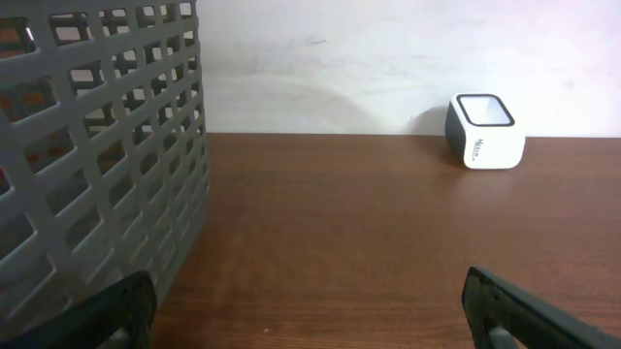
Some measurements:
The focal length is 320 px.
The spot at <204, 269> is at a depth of 13.0 inches.
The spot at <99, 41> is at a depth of 6.3 inches.
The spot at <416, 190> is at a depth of 17.6 inches.
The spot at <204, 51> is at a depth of 22.8 inches.
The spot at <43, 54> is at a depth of 5.0 inches.
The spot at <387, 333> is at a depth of 10.3 inches.
